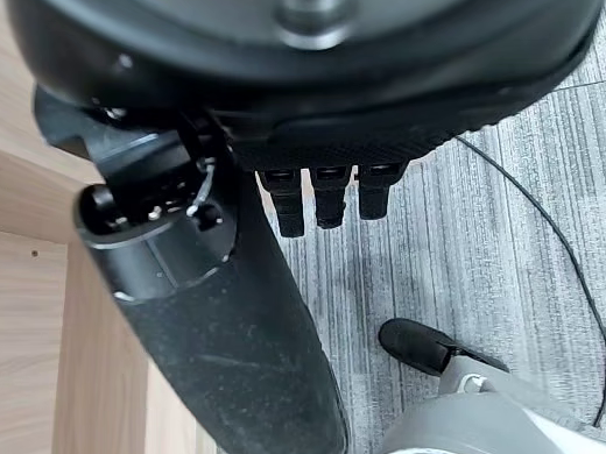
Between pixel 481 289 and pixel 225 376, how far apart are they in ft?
1.897

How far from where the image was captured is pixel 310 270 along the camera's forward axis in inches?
25.66

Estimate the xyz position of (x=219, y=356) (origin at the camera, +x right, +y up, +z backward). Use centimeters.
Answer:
(-1.6, -2.5, -6.7)

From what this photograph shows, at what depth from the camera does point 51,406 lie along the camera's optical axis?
0.621 metres

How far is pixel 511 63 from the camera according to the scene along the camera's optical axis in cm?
5.2

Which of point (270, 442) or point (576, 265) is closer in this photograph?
point (270, 442)

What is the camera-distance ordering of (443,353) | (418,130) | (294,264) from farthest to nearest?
(294,264)
(443,353)
(418,130)

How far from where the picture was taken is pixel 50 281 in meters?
0.656

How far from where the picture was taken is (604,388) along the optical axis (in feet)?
1.574

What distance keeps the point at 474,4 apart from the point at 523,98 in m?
0.019

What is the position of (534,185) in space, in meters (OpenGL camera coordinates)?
(0.362, 0.063, -0.577)

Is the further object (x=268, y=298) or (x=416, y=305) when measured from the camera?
(x=416, y=305)

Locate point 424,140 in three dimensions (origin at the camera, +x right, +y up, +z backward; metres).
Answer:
(0.022, 0.016, -0.068)

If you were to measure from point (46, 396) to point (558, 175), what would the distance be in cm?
95.5

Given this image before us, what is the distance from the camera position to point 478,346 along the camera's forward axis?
53.9 centimetres

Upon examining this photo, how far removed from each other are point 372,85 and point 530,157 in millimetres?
650

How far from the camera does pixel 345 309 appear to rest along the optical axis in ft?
2.010

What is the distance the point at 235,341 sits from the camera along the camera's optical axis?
0.067m

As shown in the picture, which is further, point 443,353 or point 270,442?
point 443,353

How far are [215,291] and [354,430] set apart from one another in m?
0.595

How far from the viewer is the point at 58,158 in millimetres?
328

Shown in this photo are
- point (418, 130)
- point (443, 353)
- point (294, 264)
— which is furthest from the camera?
point (294, 264)

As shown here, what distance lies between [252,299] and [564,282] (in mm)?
612
